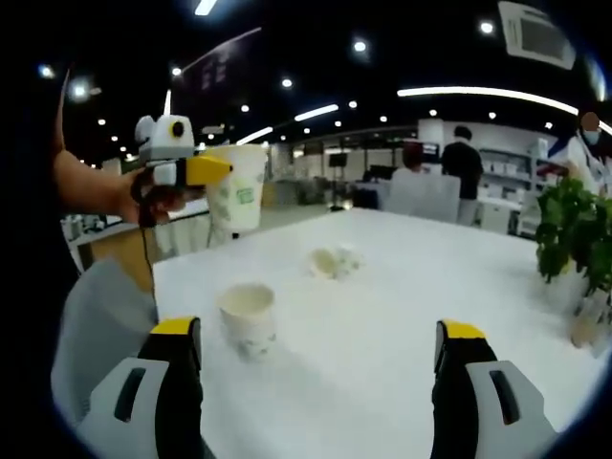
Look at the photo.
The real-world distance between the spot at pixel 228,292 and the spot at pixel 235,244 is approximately 51.6 centimetres.
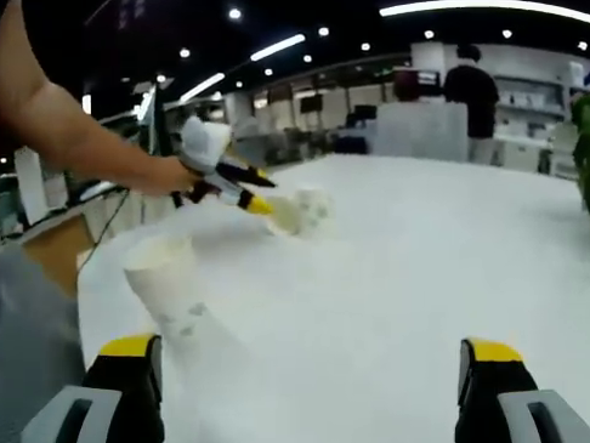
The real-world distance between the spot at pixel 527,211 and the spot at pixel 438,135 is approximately 65.7 centimetres.
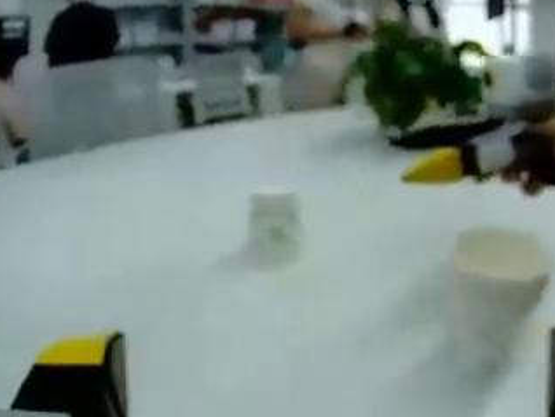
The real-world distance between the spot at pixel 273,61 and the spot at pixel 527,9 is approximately 386.6 centimetres.
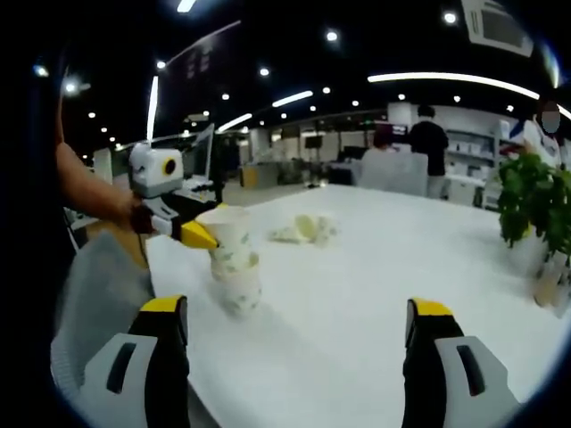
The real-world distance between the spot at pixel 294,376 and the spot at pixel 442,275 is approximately 34.3 centimetres.
